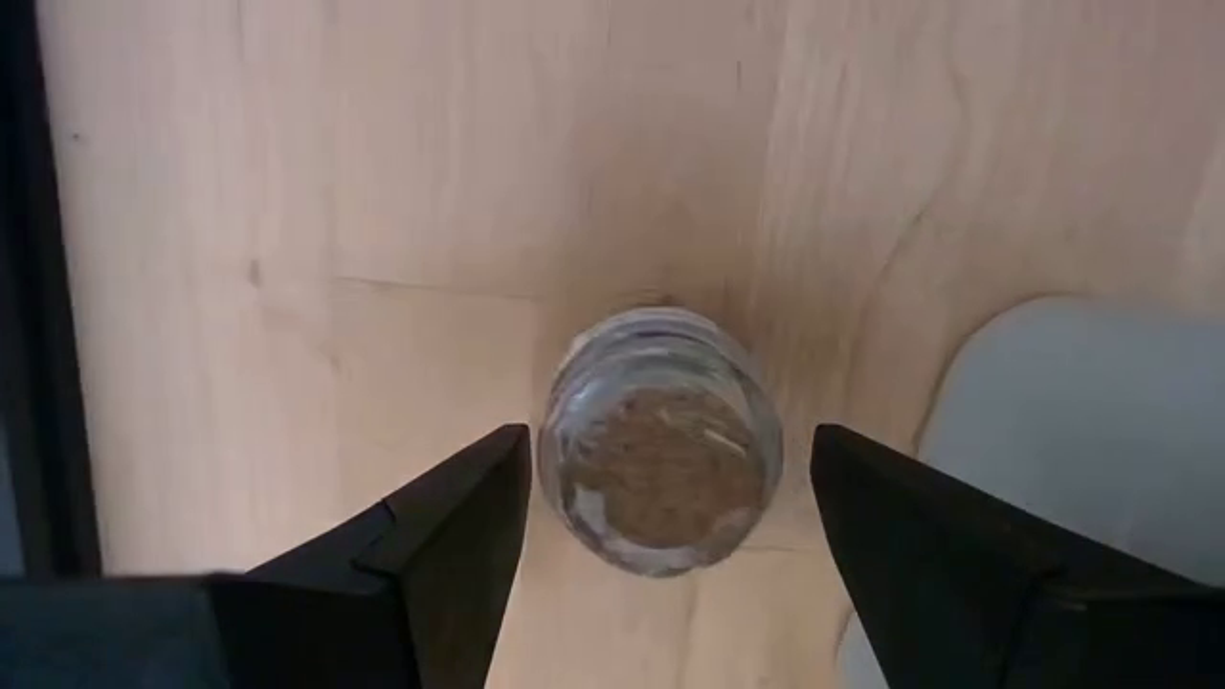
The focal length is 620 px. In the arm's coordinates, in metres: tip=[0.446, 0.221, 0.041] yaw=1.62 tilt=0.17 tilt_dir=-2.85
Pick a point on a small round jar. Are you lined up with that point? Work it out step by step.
Small round jar: pixel (661, 479)
Spot straight below the gripper: (675, 458)
Gap right in the image ≈ -0.003 m
Gap up in the image ≈ 0.001 m
Image right, in the arm's axes = (cos(yaw), sin(yaw)) = (cos(1.62), sin(1.62)) = (-0.049, 0.999)
Image up, in the arm's axes = (-sin(yaw), cos(yaw)) = (-0.999, -0.049)
Move = gap right × image right + gap up × image up = -0.003 × (-0.049, 0.999) + 0.001 × (-0.999, -0.049) = (-0.001, -0.003) m
Target = tip + move = (0.446, 0.221) + (-0.001, -0.003) = (0.445, 0.218) m
Distance to move = √((-0.001)² + (-0.003)²) = 0.003 m
Lined up (within 0.02 m)? 0.003 < 0.02, so yes
